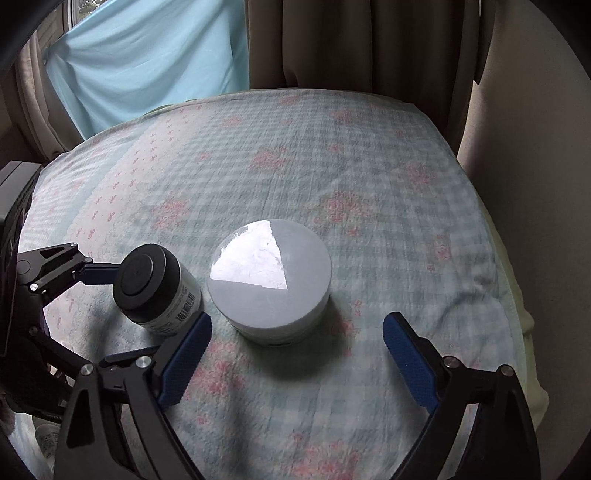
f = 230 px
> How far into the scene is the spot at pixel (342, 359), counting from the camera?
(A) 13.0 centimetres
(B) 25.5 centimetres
(A) 13.0 centimetres
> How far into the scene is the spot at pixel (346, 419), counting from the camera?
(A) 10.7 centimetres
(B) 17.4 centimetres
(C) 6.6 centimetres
(A) 10.7 centimetres
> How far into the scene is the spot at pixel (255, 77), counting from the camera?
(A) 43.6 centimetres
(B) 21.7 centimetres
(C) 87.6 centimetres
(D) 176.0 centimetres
(A) 43.6 centimetres
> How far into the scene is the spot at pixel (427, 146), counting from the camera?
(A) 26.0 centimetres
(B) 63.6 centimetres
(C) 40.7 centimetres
(A) 26.0 centimetres
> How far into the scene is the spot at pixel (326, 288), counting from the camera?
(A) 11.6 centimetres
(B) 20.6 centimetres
(A) 11.6 centimetres
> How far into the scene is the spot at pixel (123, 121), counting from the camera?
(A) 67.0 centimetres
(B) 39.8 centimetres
(A) 67.0 centimetres
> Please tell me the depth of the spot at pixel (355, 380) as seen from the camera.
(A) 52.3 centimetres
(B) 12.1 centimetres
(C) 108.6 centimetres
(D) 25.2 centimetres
(B) 12.1 centimetres
